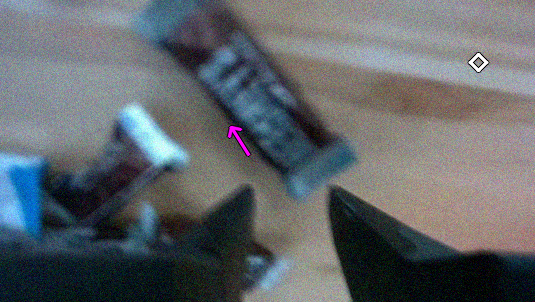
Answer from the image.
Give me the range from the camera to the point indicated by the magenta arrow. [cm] Approximately 11.6 cm.
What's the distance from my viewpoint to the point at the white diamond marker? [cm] Approximately 10.4 cm.
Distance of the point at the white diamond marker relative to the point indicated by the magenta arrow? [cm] Approximately 10.1 cm.
